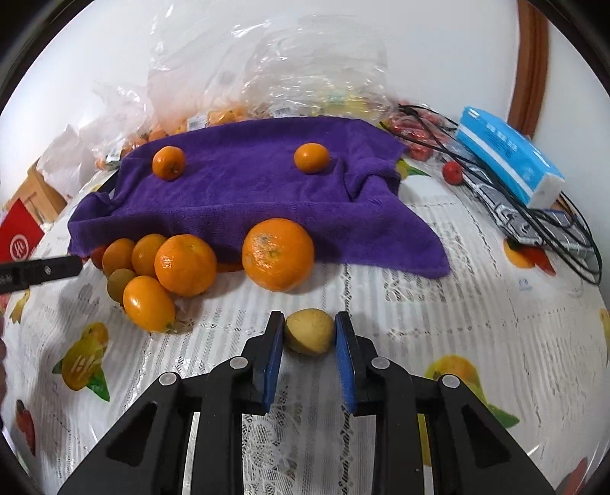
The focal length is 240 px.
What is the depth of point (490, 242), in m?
0.156
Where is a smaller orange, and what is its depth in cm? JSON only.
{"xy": [312, 157], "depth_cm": 20.5}
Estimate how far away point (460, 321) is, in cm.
12.0
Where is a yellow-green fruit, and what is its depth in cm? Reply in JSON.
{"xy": [310, 329], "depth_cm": 10.5}
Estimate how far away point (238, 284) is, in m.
0.148
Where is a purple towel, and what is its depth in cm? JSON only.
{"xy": [240, 179], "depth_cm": 22.4}
